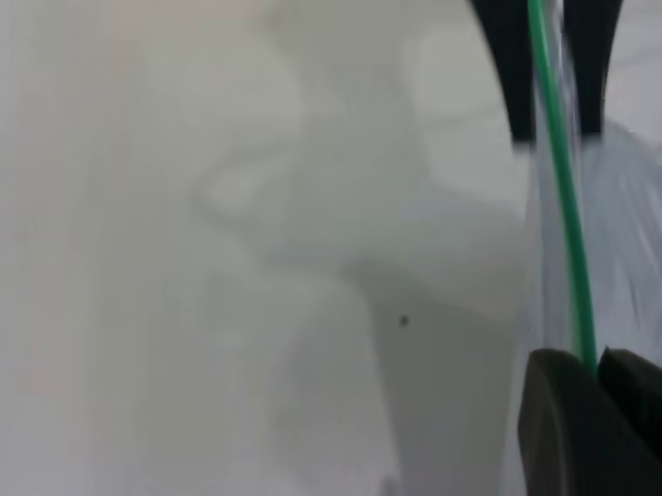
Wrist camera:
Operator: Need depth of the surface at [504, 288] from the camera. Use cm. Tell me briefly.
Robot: Looks like 31 cm.
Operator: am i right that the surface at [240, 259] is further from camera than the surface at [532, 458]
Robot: yes
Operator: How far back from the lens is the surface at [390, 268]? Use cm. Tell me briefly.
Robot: The surface at [390, 268] sits about 31 cm away.
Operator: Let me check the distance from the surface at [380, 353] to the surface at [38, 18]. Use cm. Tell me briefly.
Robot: I get 28 cm.
